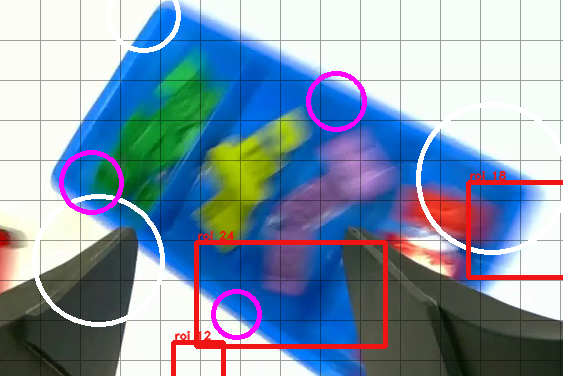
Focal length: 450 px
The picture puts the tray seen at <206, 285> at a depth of 340mm.
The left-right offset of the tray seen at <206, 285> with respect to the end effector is 27mm to the left.
